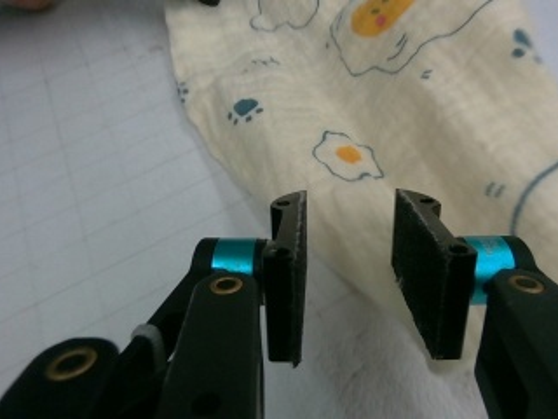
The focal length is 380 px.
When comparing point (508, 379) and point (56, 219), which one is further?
point (56, 219)

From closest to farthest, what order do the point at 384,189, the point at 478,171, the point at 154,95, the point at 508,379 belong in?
1. the point at 508,379
2. the point at 478,171
3. the point at 384,189
4. the point at 154,95

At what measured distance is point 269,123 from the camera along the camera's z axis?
0.553ft

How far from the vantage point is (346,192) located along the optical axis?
0.141 metres

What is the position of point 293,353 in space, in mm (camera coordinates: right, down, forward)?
(3, 30, 79)

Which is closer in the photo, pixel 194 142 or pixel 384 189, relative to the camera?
pixel 384 189

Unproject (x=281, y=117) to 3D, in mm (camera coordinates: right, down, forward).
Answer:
(1, -41, 170)

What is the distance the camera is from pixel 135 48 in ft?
0.763

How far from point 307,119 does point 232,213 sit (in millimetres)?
53

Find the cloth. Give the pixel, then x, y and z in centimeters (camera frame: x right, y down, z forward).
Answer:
(396, 112), at (5.1, -4.2, 16.1)

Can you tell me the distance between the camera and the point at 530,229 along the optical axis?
0.354 ft

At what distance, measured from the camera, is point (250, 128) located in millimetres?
171

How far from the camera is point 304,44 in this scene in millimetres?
201

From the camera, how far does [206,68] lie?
0.207m

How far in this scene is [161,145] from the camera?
0.621ft

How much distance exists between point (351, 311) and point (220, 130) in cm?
10.4

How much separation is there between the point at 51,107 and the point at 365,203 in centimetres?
18.2

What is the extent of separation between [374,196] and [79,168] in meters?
0.141
